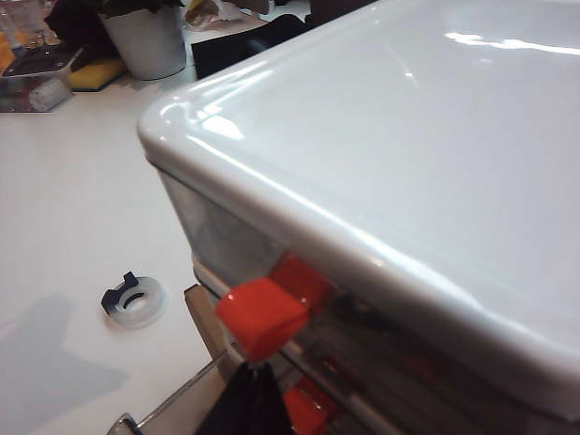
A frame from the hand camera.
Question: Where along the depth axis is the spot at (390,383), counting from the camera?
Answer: Depth: 10.5cm.

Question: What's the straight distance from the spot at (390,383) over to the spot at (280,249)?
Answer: Just about 4.3cm.

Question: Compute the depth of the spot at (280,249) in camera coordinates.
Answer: I'd say 10.5cm.

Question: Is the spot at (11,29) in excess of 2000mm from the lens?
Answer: Nope.

